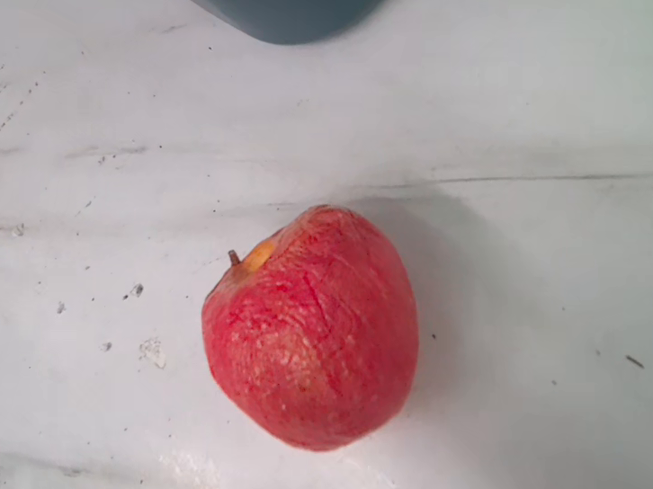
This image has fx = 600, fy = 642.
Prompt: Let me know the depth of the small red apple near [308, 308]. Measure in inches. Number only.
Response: 5.7

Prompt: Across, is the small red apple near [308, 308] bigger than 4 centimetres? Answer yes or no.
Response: Yes

